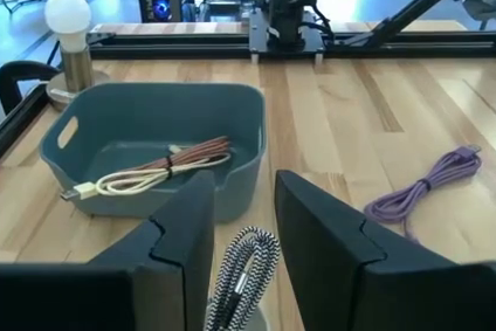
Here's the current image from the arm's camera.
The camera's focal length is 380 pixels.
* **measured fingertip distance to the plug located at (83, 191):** 24.2 cm
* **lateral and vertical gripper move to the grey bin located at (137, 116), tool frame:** left: 10.0 cm, down: 8.9 cm
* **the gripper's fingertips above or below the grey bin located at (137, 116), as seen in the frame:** below
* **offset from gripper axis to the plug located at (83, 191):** left: 11.9 cm, down: 10.6 cm
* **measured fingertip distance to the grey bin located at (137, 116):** 35.6 cm
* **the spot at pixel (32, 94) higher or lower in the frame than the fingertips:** higher
